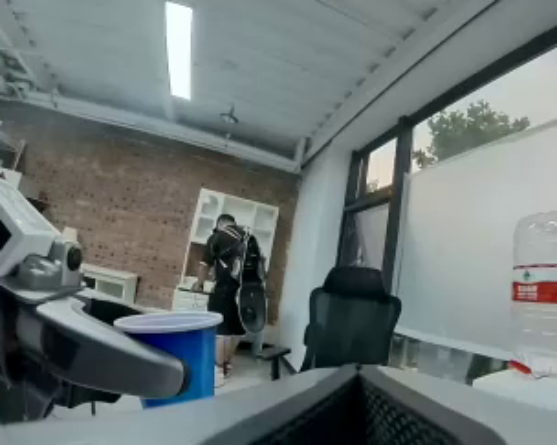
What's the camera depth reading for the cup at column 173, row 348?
0.16 metres

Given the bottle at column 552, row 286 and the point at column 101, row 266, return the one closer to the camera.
the bottle at column 552, row 286

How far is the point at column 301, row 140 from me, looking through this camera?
3.62 metres

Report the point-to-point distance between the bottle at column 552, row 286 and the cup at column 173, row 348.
0.74 metres

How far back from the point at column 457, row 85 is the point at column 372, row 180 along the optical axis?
1.00 metres

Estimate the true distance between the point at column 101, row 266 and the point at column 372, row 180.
3.28 metres

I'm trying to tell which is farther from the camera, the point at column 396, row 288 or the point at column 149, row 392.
the point at column 396, row 288

